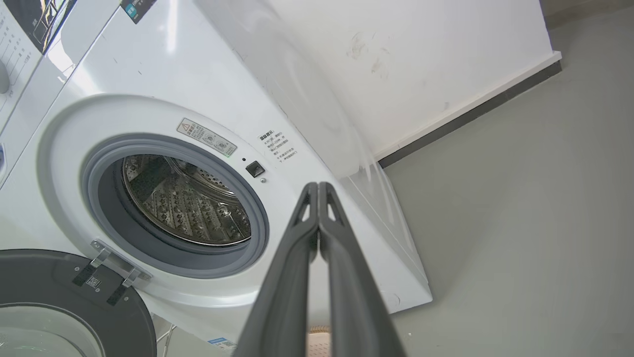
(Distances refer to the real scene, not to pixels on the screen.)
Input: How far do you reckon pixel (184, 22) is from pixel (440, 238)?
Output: Around 692 millimeters.
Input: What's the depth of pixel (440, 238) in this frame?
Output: Around 642 millimeters.
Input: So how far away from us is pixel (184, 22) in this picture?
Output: Around 257 millimeters.
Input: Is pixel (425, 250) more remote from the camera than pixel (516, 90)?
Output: No.
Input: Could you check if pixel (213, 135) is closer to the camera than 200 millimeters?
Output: No.
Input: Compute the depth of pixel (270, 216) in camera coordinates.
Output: Around 427 millimeters.
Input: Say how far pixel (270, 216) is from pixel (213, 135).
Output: Around 166 millimeters.
